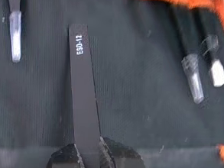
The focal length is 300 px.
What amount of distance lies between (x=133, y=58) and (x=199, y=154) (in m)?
0.05

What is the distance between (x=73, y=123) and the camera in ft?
0.36

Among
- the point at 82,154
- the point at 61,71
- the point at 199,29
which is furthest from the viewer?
the point at 199,29

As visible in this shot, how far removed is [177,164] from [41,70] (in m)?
0.07

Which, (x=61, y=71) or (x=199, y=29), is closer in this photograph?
(x=61, y=71)

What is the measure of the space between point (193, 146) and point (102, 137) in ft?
0.20

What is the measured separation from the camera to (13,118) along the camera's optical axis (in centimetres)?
11.5

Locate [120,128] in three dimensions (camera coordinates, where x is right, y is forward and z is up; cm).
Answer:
(0.3, 13.2, -1.9)

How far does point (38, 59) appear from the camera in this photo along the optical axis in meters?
0.13

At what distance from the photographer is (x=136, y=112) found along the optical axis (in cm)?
13.8

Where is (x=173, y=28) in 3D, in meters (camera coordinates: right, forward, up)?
(0.031, 0.166, 0.028)

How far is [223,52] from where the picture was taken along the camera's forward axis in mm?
171

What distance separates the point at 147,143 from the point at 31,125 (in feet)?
0.17

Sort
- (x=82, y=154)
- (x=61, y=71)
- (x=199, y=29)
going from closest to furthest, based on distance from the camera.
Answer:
(x=82, y=154)
(x=61, y=71)
(x=199, y=29)

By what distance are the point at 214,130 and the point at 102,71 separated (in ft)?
0.20

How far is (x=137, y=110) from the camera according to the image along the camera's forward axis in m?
0.14

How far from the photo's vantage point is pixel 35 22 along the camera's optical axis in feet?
0.44

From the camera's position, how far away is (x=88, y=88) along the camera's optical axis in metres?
0.12

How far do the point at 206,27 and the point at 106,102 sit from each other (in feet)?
0.24

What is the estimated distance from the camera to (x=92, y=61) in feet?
0.45

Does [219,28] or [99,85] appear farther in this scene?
[219,28]

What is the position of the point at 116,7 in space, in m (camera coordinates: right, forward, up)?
(0.002, 0.154, 0.037)

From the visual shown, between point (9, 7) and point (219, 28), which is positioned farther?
point (219, 28)
